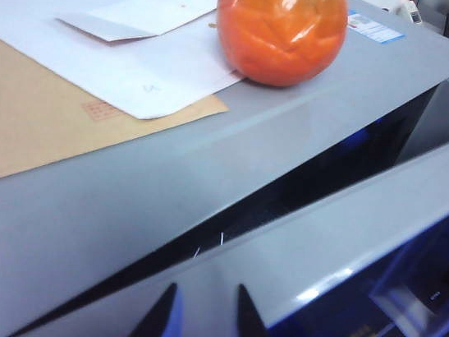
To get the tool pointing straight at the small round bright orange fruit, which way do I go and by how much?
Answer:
2.6 cm right, then 4.3 cm up
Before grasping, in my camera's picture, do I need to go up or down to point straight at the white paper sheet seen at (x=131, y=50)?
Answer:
up
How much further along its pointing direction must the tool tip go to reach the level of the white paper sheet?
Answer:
roughly 16.4 cm
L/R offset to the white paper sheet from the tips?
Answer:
6.2 cm left
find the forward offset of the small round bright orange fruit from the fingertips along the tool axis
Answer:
roughly 12.9 cm
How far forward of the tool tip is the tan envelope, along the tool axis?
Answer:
roughly 9.0 cm
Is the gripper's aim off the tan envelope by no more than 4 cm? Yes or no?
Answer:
no
